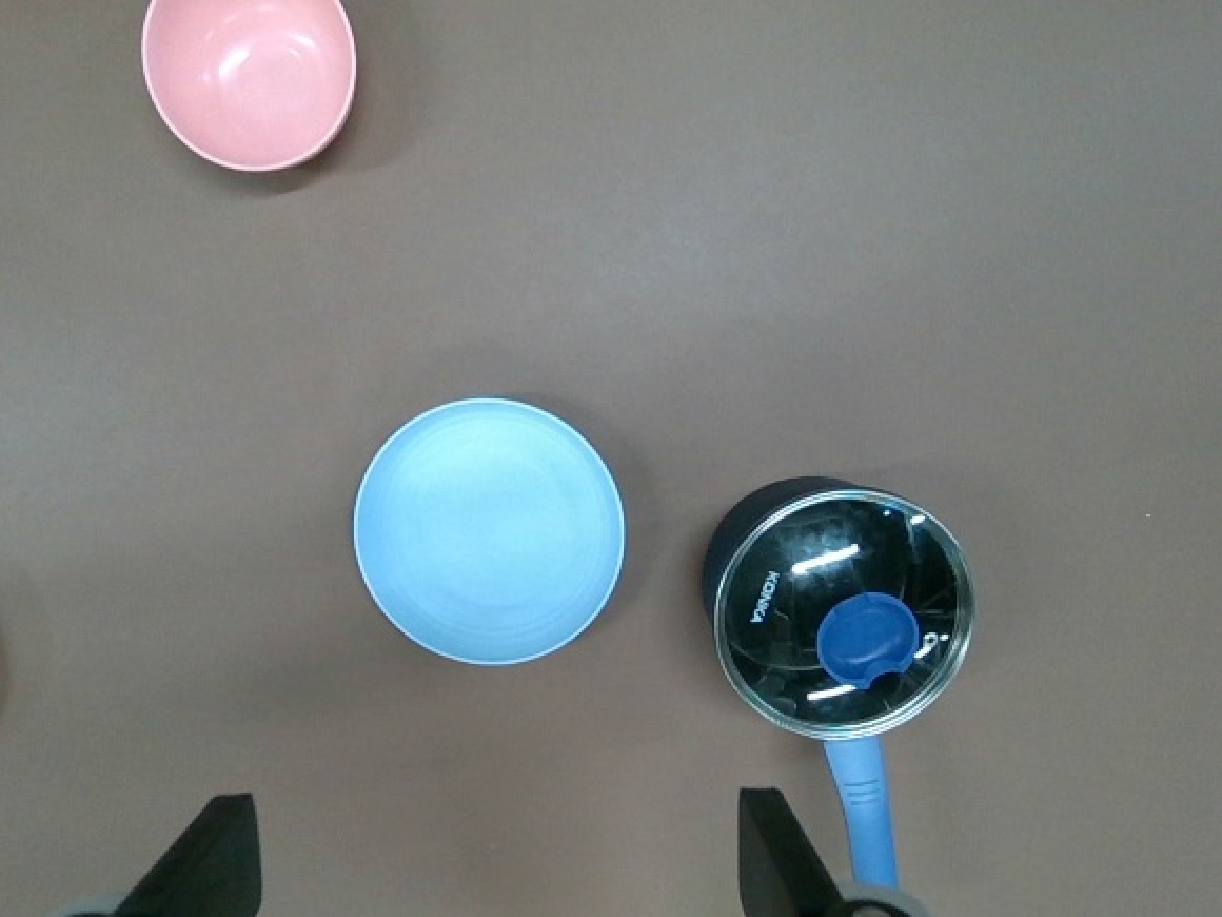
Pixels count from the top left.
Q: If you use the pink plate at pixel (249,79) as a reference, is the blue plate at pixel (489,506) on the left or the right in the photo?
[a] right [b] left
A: [a]
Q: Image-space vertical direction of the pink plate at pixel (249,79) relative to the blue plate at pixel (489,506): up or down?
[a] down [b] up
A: [b]
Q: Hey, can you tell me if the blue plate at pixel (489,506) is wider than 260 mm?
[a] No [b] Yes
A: [a]
